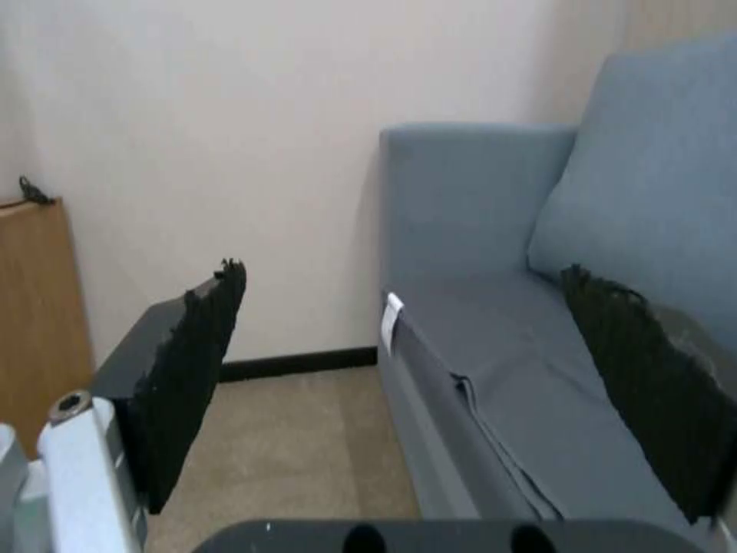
A straight line from the surface at (x=104, y=465) to the surface at (x=501, y=120) would be 1224mm long.
A straight line from the surface at (x=164, y=217) to the surface at (x=71, y=315) would be 288mm long.
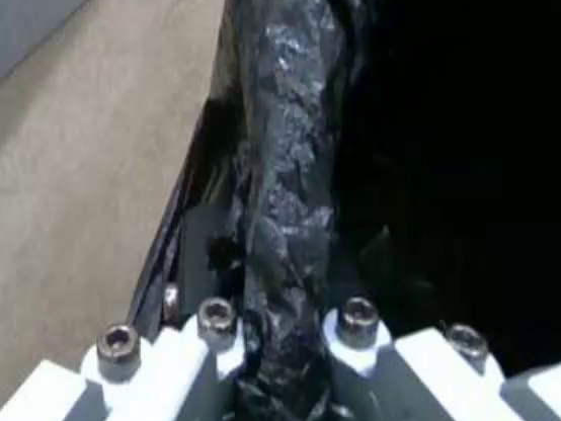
A straight line from the surface at (x=174, y=88) to the surface at (x=130, y=33) would be 108mm long.
A straight line from the surface at (x=202, y=69) to the surface at (x=36, y=292) would be 313mm long.
